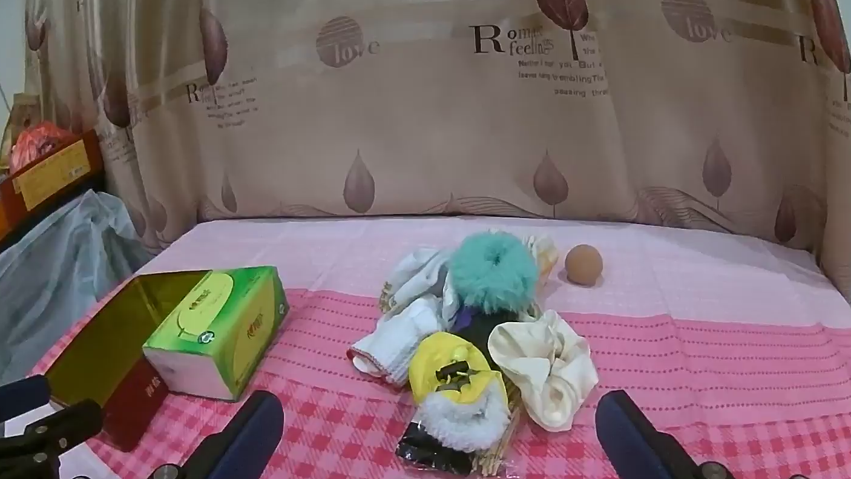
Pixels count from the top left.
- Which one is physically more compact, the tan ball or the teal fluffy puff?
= tan ball
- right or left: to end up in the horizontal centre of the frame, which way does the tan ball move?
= left
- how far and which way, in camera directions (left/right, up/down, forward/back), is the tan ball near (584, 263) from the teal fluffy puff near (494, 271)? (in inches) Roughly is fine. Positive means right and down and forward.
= +4, +0, +3
